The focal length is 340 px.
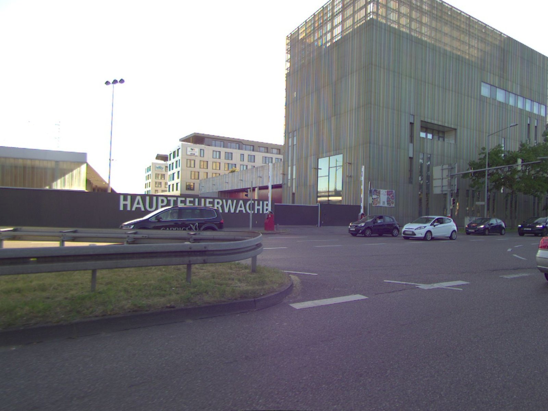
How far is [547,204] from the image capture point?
48.7 meters

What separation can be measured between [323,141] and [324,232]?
21.8 m

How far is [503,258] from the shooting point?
10.5 metres

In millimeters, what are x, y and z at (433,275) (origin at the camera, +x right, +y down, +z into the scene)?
(3521, 1484, 7403)

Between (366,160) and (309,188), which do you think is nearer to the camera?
(366,160)

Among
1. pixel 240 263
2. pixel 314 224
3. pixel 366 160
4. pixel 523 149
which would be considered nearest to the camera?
pixel 240 263

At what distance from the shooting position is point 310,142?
147ft

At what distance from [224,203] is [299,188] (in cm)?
2069

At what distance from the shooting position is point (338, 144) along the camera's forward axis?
40.0m

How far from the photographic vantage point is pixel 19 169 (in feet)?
69.8

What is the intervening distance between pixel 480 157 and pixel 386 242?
1138 inches

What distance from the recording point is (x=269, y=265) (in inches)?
330

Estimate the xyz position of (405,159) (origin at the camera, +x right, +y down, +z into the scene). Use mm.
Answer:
(15239, -5126, 38954)

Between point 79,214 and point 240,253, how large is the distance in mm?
21414

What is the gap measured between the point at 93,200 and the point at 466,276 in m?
23.0

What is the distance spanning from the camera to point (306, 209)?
32.8 m

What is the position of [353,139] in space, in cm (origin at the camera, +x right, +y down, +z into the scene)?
(899, -709, 3785)

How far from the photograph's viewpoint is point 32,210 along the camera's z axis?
2150cm

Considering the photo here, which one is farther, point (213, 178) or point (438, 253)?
point (213, 178)

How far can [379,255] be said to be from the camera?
10.7 metres

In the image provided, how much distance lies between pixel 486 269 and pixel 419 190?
34.4 meters

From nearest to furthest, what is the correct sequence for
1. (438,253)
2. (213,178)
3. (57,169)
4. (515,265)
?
(515,265), (438,253), (57,169), (213,178)

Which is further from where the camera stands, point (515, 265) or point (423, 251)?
point (423, 251)
